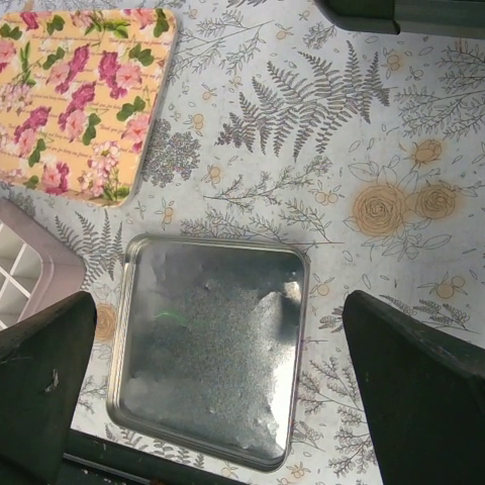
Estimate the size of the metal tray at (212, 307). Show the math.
Actual size ≈ 18.8 cm
Edge pixels: (195, 448), (220, 241)
Apparent size = √((220 - 195)² + (448 - 241)²) = 209 px
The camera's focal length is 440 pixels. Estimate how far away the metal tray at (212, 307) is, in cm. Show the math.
Distance from the camera = focal length × actual size / apparent size = 440 × 18.8 / 209 = 39.6 cm
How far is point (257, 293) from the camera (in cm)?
38.1
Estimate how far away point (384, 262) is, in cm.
33.8
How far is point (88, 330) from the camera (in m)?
0.14
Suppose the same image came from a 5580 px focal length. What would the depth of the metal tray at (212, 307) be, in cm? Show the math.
Distance from the camera = focal length × actual size / apparent size = 5580 × 18.8 / 209 = 501.9 cm
